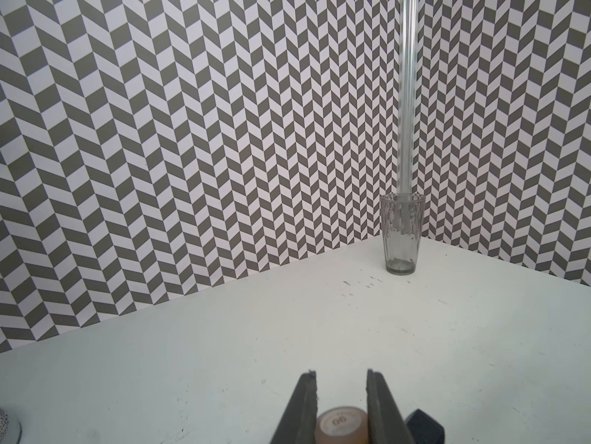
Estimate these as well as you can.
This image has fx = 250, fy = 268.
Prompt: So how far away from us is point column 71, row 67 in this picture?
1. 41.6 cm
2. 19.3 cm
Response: 1

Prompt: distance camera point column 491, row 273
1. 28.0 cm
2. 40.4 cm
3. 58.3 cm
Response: 2

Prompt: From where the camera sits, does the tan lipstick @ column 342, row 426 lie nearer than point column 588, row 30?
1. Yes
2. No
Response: 1

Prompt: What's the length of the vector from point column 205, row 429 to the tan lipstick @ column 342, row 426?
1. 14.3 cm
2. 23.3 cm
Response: 2

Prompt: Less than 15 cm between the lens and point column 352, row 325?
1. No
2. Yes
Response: 1

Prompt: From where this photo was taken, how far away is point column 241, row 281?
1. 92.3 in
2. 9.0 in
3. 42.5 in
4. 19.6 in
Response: 4

